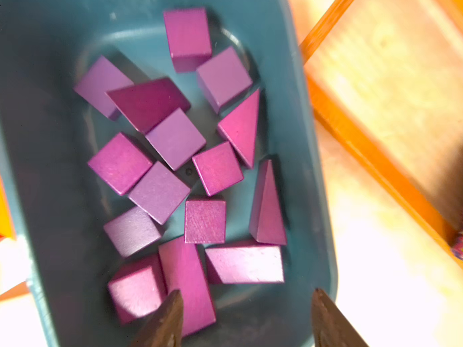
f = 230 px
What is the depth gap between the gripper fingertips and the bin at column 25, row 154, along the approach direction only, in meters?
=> 0.043 meters
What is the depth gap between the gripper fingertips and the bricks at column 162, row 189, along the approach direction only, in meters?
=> 0.074 meters
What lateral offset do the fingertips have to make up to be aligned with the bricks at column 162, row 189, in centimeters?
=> 5.9 centimeters to the left
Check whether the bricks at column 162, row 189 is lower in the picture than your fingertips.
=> No
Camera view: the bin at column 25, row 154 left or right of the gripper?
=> Left
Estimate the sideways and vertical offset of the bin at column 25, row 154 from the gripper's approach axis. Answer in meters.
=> 0.112 meters to the left, 0.045 meters up
